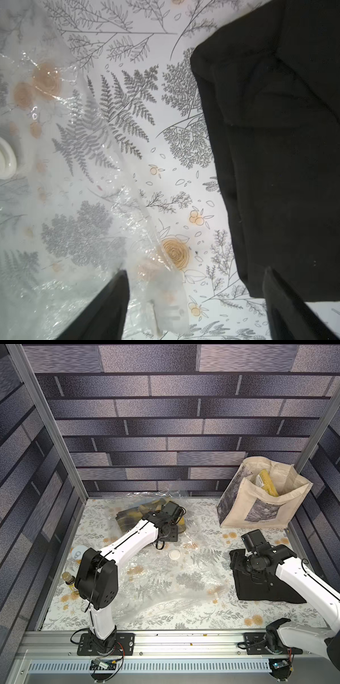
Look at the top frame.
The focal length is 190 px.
tool tip to the black shirt near <330, 177> along axis: 79 mm
lateral correction for the black shirt near <330, 177>: right: 114 mm
Tool tip up/down in camera frame to the black shirt near <330, 177>: up
